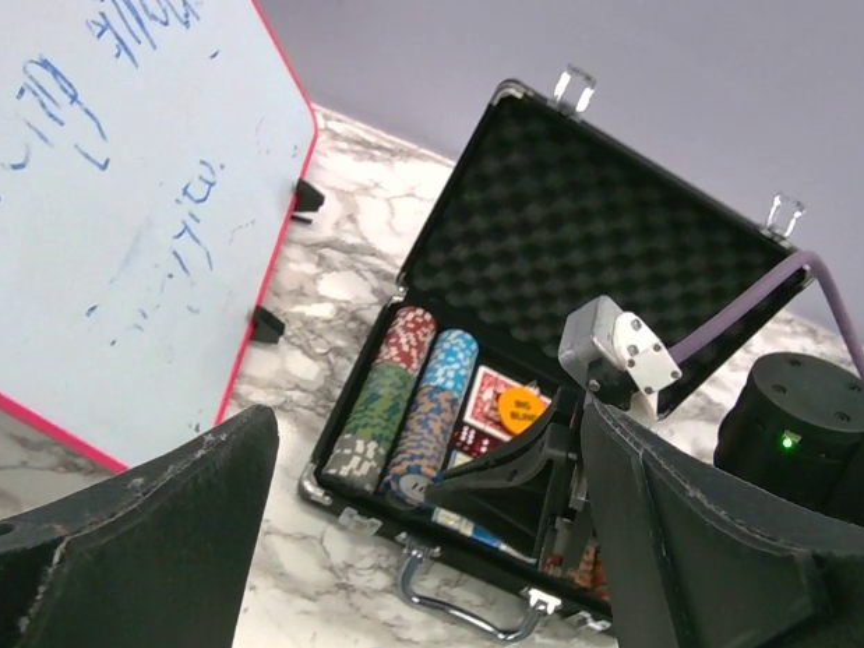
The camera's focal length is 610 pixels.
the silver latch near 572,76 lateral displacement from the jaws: right: 9.3 cm
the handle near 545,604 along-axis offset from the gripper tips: 5.9 cm
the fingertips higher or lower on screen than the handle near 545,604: higher
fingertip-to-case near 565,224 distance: 38.9 cm
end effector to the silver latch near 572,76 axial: 35.6 cm
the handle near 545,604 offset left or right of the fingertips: right: 7.0 cm
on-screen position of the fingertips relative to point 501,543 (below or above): above
